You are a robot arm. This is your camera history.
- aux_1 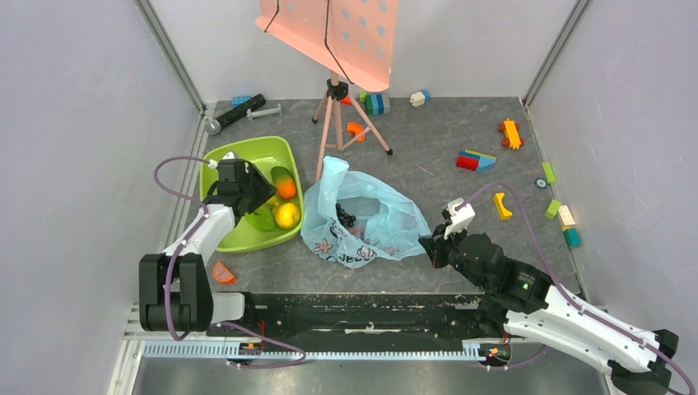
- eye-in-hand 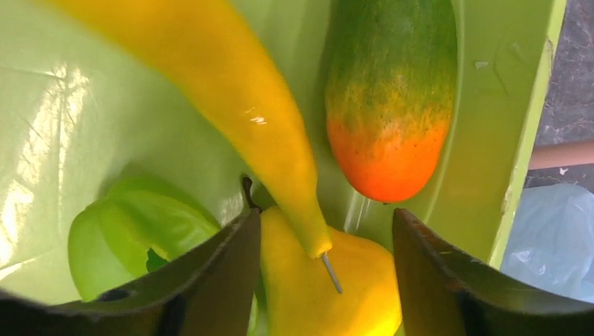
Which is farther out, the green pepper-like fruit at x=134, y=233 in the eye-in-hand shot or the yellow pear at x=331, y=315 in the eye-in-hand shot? the yellow pear
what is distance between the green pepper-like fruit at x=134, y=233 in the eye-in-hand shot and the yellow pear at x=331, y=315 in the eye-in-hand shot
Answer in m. 0.087 metres
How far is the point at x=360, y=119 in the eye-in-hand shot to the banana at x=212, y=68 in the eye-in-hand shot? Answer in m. 0.063 metres
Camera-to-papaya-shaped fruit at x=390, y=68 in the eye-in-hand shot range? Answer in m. 0.165 metres
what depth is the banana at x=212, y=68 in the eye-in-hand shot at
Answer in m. 0.158 metres
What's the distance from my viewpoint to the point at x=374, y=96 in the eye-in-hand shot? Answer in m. 0.166 metres
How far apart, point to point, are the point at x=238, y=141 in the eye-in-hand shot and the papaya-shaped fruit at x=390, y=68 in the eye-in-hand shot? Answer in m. 0.071 metres
